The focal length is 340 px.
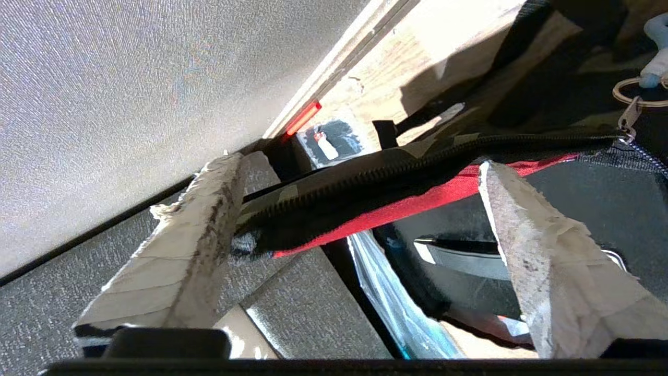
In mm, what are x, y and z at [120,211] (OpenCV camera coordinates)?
(-371, 36, 577)

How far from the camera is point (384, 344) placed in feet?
2.653

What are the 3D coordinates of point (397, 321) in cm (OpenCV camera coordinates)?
(14.1, 29.8, 76.2)

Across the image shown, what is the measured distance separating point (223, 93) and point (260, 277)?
43.4 cm

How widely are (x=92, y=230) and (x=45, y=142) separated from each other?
0.419m

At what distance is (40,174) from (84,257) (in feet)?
1.205

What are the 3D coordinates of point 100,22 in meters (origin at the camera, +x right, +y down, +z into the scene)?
(-0.111, -0.080, 0.157)

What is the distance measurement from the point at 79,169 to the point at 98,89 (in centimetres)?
13.9

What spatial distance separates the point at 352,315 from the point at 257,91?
0.570m

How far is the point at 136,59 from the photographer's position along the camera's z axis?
0.660ft

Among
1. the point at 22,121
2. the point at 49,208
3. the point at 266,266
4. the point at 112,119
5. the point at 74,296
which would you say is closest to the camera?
the point at 22,121

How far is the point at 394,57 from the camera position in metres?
0.460

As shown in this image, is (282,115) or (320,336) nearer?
(282,115)

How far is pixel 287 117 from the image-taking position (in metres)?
0.660

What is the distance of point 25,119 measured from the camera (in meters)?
0.192

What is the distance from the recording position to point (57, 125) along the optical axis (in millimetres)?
217

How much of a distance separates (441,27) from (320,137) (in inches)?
14.21

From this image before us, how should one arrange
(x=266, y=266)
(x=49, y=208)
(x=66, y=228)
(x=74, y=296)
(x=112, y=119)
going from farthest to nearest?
(x=266, y=266) > (x=74, y=296) > (x=66, y=228) > (x=49, y=208) > (x=112, y=119)

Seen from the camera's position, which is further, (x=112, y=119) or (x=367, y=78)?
(x=367, y=78)

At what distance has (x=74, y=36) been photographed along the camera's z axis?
15.6 cm

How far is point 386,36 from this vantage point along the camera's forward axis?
0.448 metres

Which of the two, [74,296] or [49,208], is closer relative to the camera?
[49,208]

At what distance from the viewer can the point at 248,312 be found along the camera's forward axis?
0.688 meters
